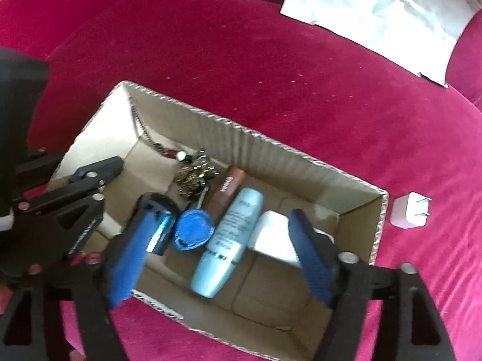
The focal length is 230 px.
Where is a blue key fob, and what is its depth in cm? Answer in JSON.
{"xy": [193, 230], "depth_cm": 15.0}
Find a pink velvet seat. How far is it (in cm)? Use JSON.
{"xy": [263, 64], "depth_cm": 24.2}
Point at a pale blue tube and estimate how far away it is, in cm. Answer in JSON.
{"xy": [232, 247], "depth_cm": 14.5}
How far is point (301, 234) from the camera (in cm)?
8.8
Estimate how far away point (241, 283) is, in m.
0.151
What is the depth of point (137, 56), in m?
0.262
